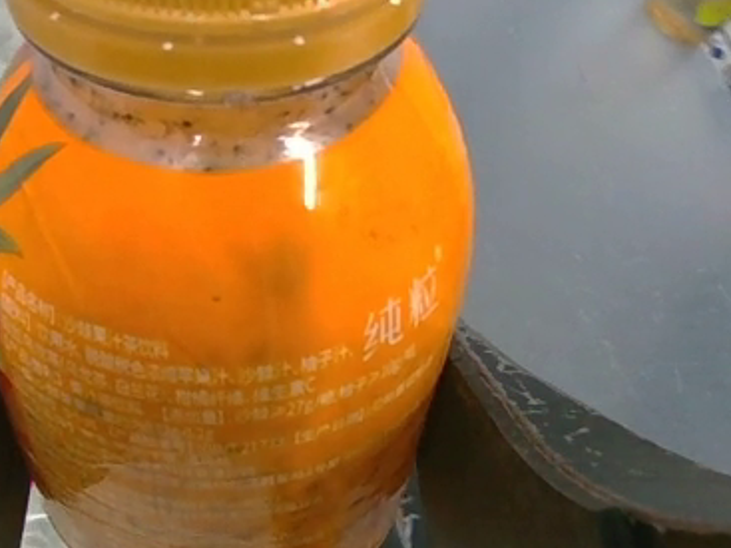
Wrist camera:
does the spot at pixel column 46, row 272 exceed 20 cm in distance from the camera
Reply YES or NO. NO
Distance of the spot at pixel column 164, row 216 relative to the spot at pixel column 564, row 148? The spot at pixel column 164, row 216 lies at a distance from the spot at pixel column 564, row 148 of about 62 cm.
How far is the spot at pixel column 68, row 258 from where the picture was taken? The spot at pixel column 68, row 258 appears at a camera distance of 8 cm.
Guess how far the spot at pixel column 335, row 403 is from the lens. From where the picture was taken, the spot at pixel column 335, row 403 is about 10 cm away.
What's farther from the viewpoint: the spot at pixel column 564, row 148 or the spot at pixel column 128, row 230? Ranking the spot at pixel column 564, row 148 and the spot at pixel column 128, row 230 by depth, the farther comes out as the spot at pixel column 564, row 148.
